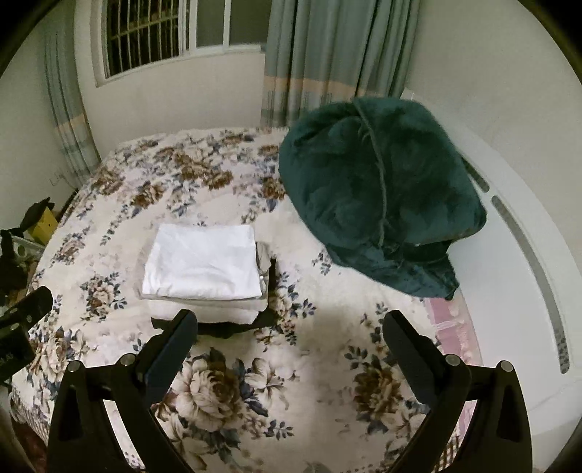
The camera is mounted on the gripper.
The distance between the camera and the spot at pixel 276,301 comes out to sixty-two centimetres.
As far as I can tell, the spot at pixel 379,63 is ninety-seven centimetres from the camera.
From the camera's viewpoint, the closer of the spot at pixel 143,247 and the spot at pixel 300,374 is the spot at pixel 300,374.
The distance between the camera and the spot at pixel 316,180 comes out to seventy-six centimetres.
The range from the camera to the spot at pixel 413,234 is seventy centimetres.
